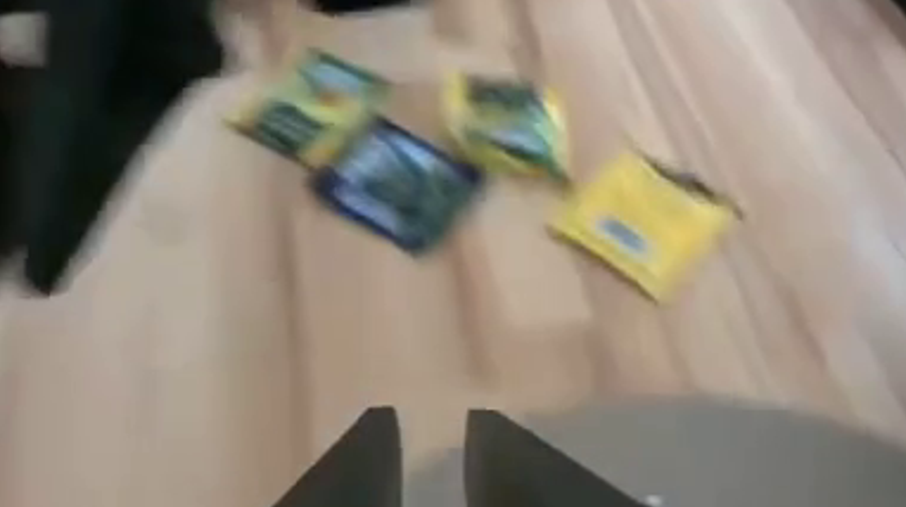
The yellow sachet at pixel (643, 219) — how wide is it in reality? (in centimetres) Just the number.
6.5

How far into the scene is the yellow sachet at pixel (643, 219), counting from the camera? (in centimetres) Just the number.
38.2

